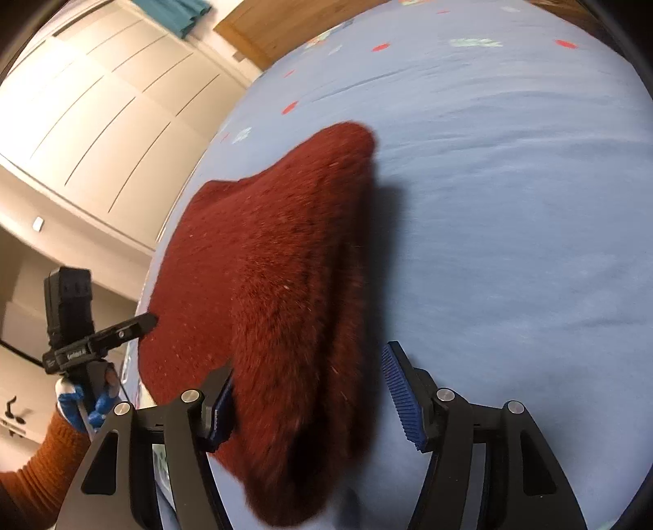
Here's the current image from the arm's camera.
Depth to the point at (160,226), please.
approximately 41.5 in
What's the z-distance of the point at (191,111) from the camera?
approximately 45.5 in
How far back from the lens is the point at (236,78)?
approximately 55.4 in
